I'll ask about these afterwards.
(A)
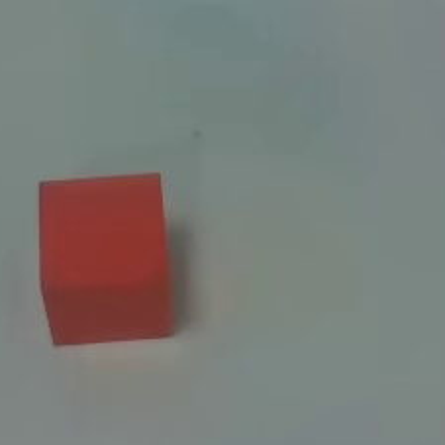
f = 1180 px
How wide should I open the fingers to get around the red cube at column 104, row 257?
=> It measures about 1.6 inches.
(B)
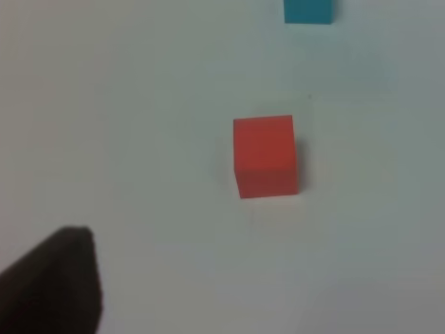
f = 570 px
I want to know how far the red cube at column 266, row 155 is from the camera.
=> The depth is 14.4 inches.
